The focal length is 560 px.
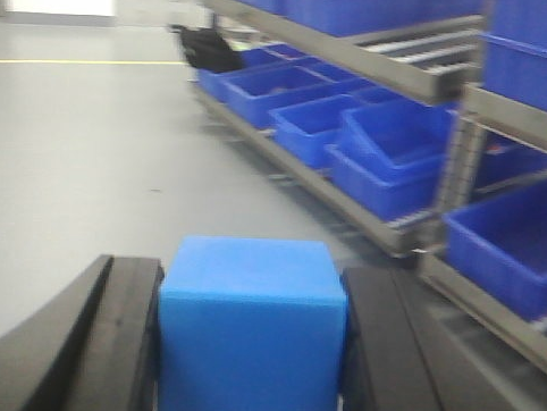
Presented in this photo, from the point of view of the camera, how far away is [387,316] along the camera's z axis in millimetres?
105

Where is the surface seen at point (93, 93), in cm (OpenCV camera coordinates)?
(-111.1, -69.3, 338.7)

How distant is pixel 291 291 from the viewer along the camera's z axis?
0.108 m

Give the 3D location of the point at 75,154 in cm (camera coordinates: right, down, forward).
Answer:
(-91.7, -23.5, 254.6)

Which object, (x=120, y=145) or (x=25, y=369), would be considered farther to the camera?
(x=120, y=145)

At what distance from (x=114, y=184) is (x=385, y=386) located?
7.733 ft

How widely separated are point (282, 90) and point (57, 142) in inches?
45.38

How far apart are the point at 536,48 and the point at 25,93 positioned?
2824 millimetres

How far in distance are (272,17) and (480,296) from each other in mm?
1412

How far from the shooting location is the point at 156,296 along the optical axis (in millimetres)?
107

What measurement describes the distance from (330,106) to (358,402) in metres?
2.466

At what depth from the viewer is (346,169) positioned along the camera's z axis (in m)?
2.036

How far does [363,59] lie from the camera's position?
6.226ft

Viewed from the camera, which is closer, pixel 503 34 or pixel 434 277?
pixel 503 34

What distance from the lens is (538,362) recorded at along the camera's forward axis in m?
1.468

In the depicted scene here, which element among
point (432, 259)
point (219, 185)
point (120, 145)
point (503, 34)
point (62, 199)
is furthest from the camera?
point (120, 145)

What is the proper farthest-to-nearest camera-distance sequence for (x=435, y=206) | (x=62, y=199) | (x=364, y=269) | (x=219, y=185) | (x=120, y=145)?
(x=120, y=145), (x=219, y=185), (x=62, y=199), (x=435, y=206), (x=364, y=269)

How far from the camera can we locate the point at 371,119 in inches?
80.93

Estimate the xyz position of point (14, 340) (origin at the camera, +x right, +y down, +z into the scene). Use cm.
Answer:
(-4.3, 2.3, 9.3)

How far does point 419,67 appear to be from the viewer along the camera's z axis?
1.773 meters

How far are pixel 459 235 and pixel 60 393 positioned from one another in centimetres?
163.0

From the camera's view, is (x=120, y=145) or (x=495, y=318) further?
(x=120, y=145)

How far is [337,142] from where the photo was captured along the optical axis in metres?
2.102
